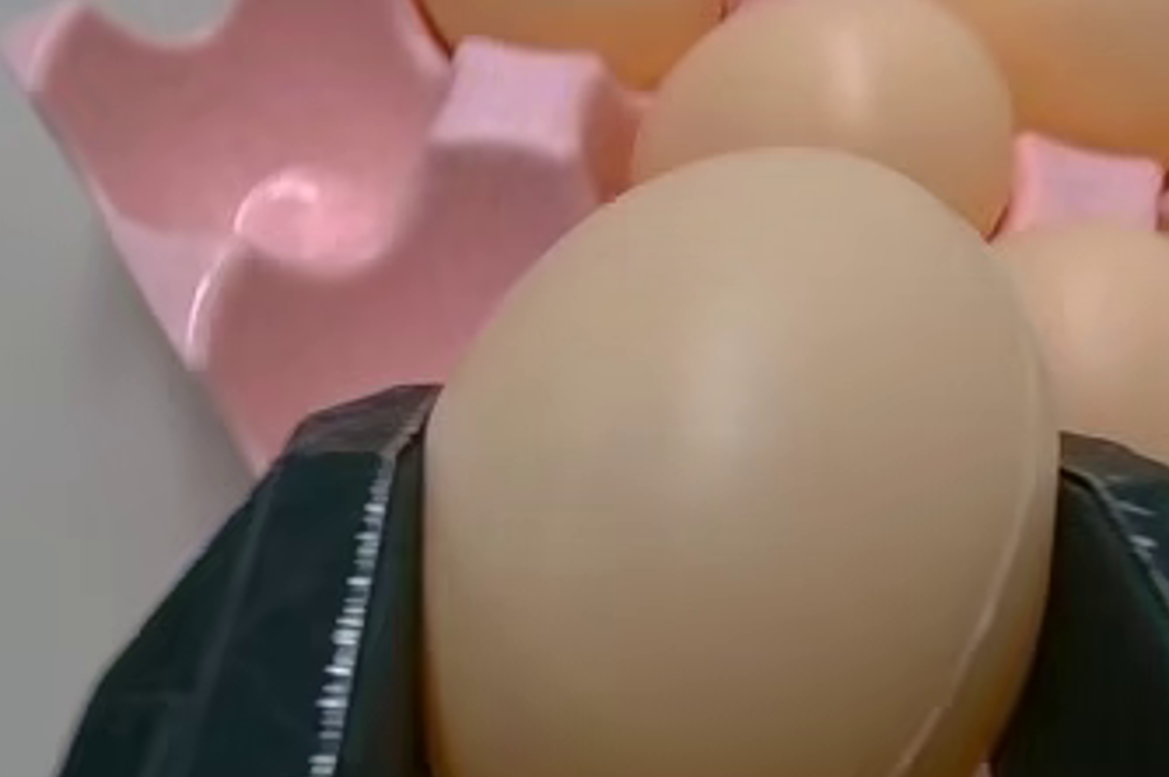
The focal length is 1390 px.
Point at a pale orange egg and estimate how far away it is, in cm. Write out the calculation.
Position in the image: (740, 526)
Edge pixels: (428, 542), (1048, 542)
Apparent size = 1048 - 428 = 620 px
Physical size ≈ 3.5 cm
Depth = focal length × physical size / apparent size = 1390 × 3.5 / 620 = 7.8 cm
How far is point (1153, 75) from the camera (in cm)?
16.4
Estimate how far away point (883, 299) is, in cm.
7.9
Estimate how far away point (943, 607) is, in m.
0.074
